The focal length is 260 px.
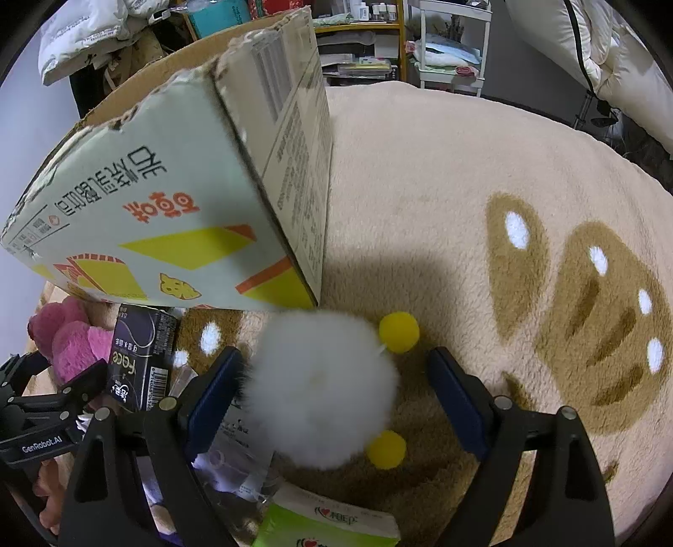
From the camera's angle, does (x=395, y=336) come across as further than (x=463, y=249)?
No

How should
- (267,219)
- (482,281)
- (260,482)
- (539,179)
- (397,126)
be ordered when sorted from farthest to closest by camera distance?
(397,126) → (539,179) → (482,281) → (260,482) → (267,219)

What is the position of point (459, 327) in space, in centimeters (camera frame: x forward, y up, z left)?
(11.6, -2.4, -6.1)

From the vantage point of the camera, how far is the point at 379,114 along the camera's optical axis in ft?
0.68

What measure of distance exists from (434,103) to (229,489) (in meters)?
0.35

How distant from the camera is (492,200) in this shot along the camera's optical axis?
0.475 ft

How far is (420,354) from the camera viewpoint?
0.11 metres

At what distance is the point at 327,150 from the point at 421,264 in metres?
0.10

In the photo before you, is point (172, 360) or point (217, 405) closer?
point (217, 405)

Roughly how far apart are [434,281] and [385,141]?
12.6 centimetres

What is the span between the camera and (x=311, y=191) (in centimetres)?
10.8

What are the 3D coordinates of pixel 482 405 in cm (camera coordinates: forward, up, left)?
(6.7, -4.1, -4.7)

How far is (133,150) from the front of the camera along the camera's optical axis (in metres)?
0.04

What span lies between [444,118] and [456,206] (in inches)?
4.83

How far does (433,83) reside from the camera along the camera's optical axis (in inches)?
22.44

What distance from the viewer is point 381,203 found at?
0.15 meters

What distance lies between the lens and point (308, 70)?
0.308 feet
